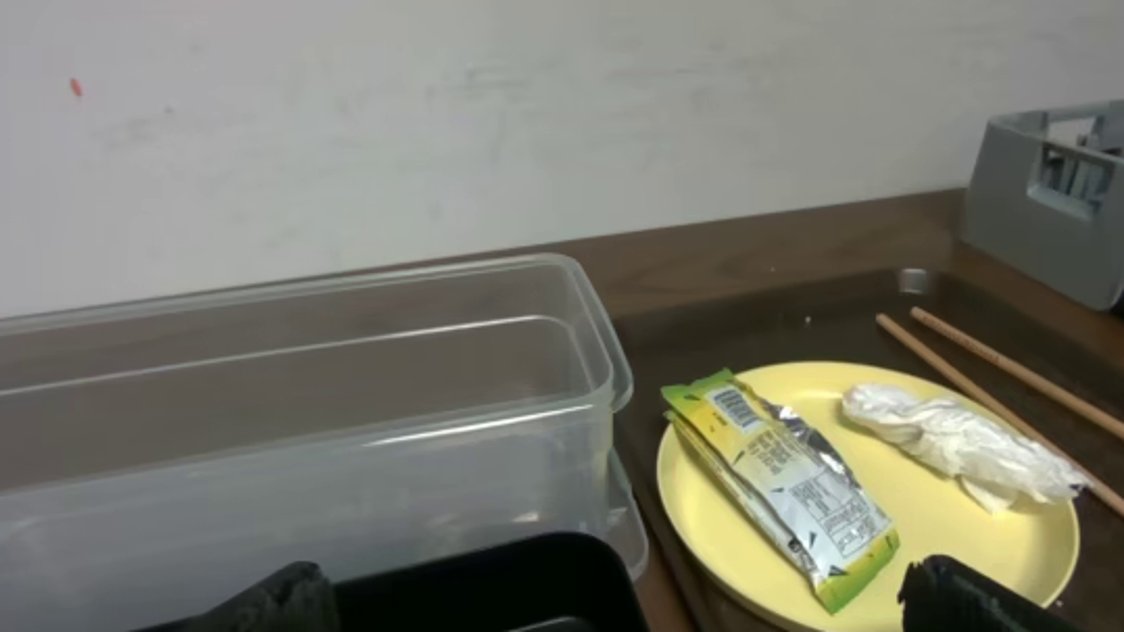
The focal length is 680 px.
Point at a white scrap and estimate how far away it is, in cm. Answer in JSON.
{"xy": [962, 439], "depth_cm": 32.1}
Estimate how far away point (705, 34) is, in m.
0.55
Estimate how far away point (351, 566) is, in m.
0.26
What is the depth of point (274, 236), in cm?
54.5
